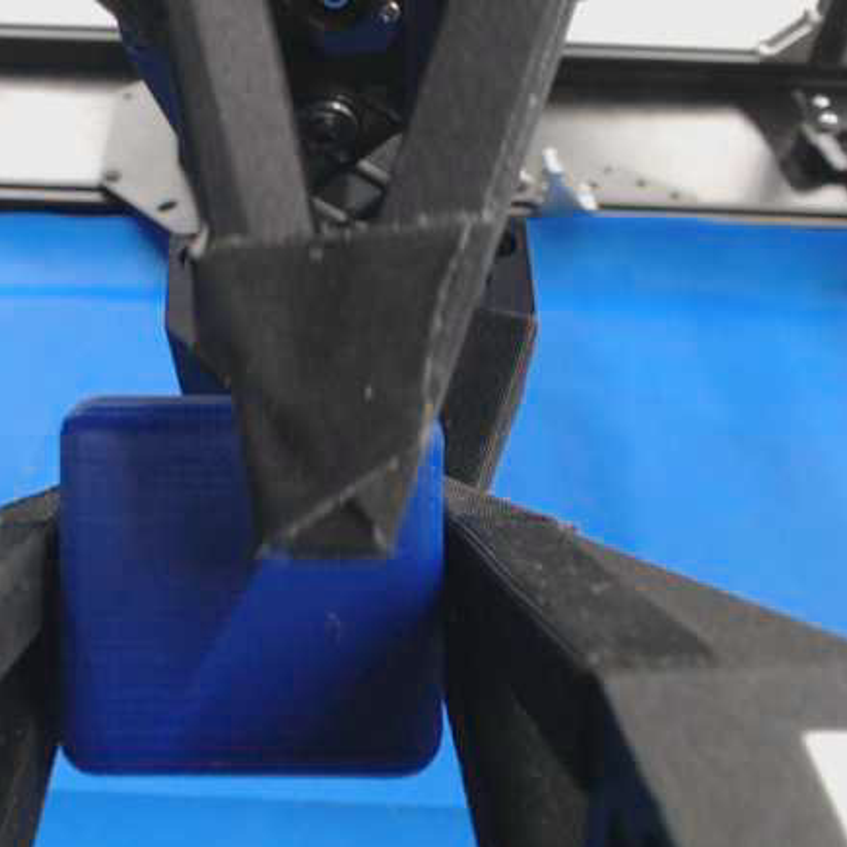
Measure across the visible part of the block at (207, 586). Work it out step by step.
Actual size ≈ 4.1 cm
Edge pixels: (61, 586), (440, 586)
Size in the image = 440 - 61 = 379 px
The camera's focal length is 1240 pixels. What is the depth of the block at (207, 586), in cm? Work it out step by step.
Depth = focal length * actual size / size in the image = 1240 * 4.1 / 379 = 13.4 cm
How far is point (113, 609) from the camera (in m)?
0.132
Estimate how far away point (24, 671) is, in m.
0.139
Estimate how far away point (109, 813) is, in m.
0.417
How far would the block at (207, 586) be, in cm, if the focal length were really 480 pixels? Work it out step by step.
Depth = focal length * actual size / size in the image = 480 * 4.1 / 379 = 5.2 cm
